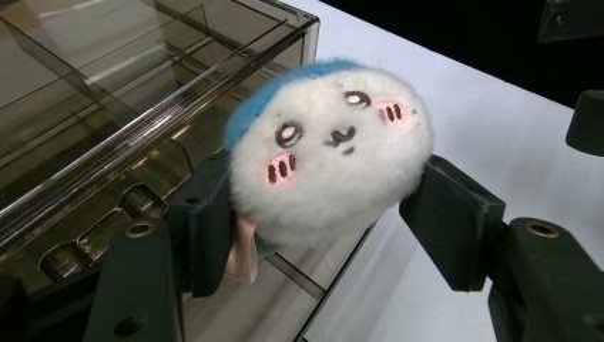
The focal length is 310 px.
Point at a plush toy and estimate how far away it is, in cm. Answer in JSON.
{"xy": [329, 138], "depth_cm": 8.4}
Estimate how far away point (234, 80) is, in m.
0.118
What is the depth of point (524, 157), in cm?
24.0
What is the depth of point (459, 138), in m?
0.246
